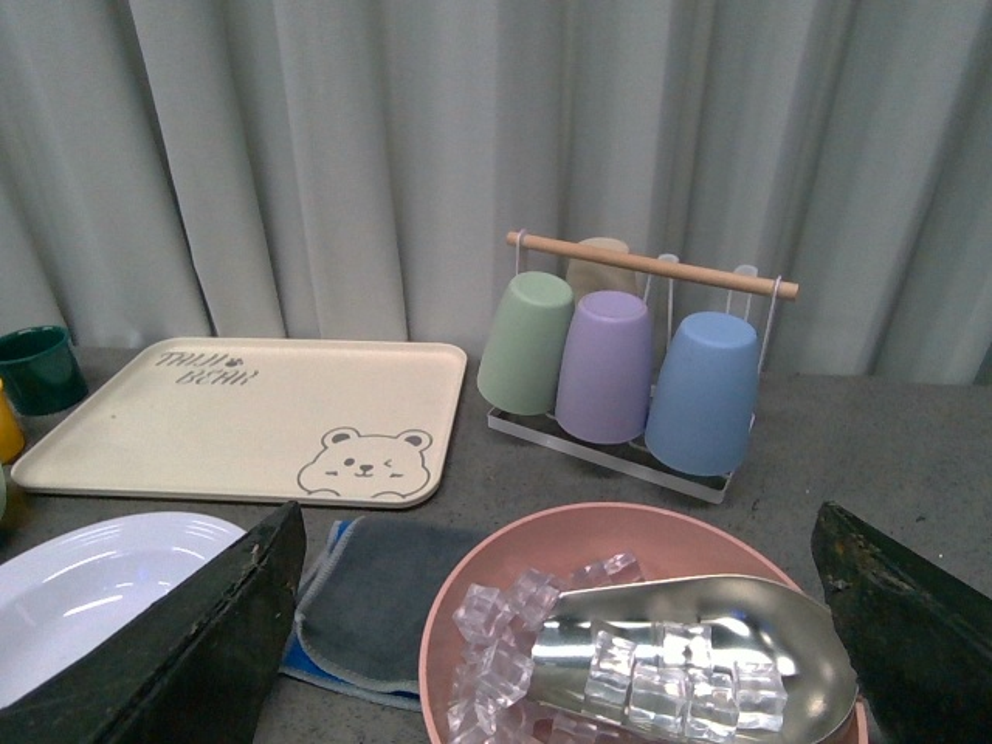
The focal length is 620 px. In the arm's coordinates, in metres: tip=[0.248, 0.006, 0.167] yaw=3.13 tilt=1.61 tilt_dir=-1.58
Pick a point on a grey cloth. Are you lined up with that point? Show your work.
Grey cloth: at (369, 588)
Going straight down, the gripper lands: below the image
Error right in the image ≈ -0.104 m
Error up in the image ≈ 0.230 m
Image right, in the arm's axes = (cos(yaw), sin(yaw)) = (cos(3.13), sin(3.13)) = (-1.000, 0.012)
Image up, in the arm's axes = (-sin(yaw), cos(yaw)) = (-0.012, -1.000)
Move = error right × image right + error up × image up = -0.104 × (-1.000, 0.012) + 0.230 × (-0.012, -1.000) = (0.101, -0.231) m
Target = tip + move = (0.248, 0.006) + (0.101, -0.231) = (0.349, -0.225) m
Distance to move = √(0.101² + (-0.231)²) = 0.252 m
Lined up (within 0.02 m)? 0.252 ≥ 0.02, so no
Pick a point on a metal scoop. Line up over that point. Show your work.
Metal scoop: at (763, 620)
Going straight down, the gripper lands: below the image
Error right in the image ≈ 0.116 m
Error up in the image ≈ 0.129 m
Image right, in the arm's axes = (cos(yaw), sin(yaw)) = (cos(3.13), sin(3.13)) = (-1.000, 0.012)
Image up, in the arm's axes = (-sin(yaw), cos(yaw)) = (-0.012, -1.000)
Move = error right × image right + error up × image up = 0.116 × (-1.000, 0.012) + 0.129 × (-0.012, -1.000) = (-0.118, -0.128) m
Target = tip + move = (0.248, 0.006) + (-0.118, -0.128) = (0.130, -0.122) m
Distance to move = √((-0.118)² + (-0.128)²) = 0.174 m
Already lined up (within 0.02 m)? 0.174 ≥ 0.02, so no
